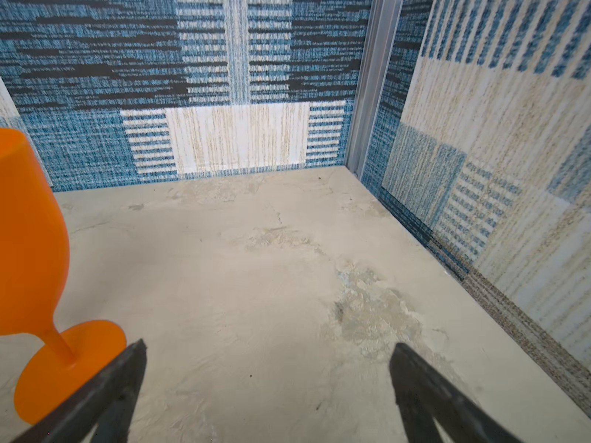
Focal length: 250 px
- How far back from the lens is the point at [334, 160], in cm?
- 54.1 cm
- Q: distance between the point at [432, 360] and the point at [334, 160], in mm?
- 393 mm
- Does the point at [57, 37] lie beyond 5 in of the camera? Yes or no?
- Yes
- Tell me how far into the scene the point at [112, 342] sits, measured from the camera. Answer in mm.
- 199 mm
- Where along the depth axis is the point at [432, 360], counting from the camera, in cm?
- 22.3 cm
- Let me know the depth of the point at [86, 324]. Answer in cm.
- 20.8 cm
